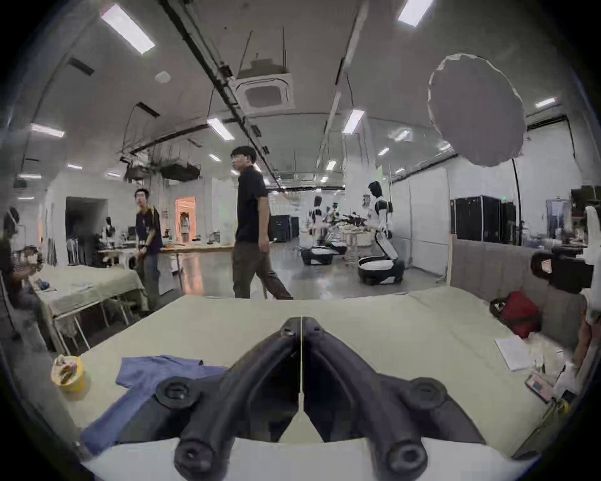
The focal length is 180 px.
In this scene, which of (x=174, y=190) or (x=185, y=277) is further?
(x=174, y=190)

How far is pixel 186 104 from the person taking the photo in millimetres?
3416

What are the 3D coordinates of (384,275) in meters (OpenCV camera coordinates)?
(1.197, 0.486, 2.341)

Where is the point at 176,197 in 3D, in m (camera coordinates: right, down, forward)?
(-5.476, -1.937, 6.455)

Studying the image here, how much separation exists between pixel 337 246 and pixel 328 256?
104.9 centimetres

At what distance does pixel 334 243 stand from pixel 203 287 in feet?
11.563

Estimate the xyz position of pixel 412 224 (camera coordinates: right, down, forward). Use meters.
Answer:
(2.158, -0.312, 3.010)

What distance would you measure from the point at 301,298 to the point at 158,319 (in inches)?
68.92

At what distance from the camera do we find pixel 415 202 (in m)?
2.863

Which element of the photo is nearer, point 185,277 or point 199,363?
point 199,363

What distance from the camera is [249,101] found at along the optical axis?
2.534 metres

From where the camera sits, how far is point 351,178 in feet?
18.874

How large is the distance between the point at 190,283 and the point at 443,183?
15.131 feet

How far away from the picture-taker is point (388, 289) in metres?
2.224

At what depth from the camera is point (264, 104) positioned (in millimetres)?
2677

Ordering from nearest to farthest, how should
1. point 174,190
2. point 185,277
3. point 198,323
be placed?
1. point 198,323
2. point 185,277
3. point 174,190

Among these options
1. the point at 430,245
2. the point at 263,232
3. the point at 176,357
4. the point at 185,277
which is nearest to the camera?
the point at 176,357

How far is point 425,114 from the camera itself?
437.2 cm

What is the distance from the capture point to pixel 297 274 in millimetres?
3398

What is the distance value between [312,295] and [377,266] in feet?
3.343

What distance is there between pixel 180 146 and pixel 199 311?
8.485 meters

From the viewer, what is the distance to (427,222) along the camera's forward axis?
2.575 m
